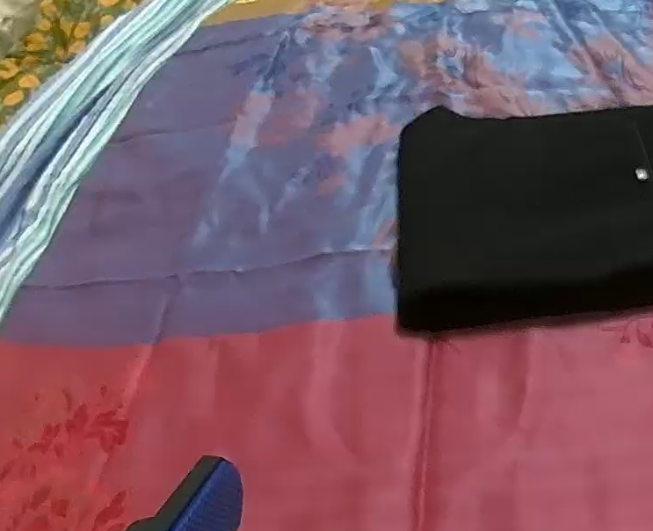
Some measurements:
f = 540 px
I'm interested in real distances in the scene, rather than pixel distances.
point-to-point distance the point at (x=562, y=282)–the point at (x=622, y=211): 3.4 inches.
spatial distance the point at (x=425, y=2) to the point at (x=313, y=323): 24.5 inches.
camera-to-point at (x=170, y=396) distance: 13.8 inches.
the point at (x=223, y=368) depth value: 14.1 inches.
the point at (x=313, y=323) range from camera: 14.5 inches.
